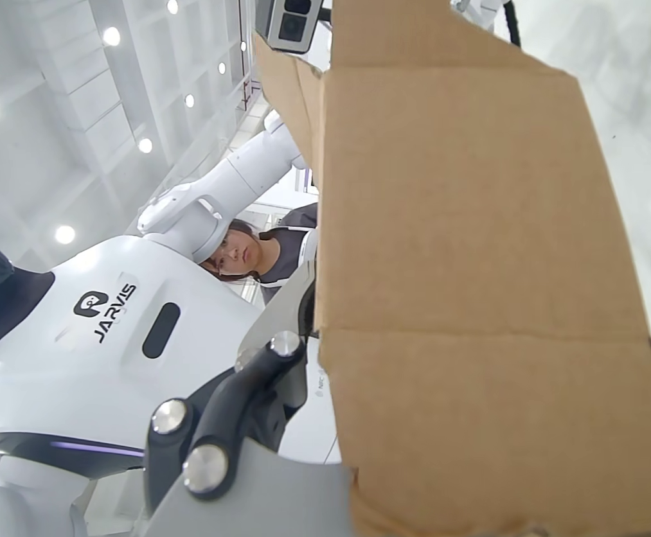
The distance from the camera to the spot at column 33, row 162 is 362.0 cm.
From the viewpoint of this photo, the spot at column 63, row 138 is 389.6 cm away.
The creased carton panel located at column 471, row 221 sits 7.2 cm from the camera.
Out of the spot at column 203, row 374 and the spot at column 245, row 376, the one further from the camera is the spot at column 203, row 374.
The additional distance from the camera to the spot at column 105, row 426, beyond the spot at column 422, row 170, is 23.3 cm.
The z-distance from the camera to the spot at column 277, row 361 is 8.2 cm.
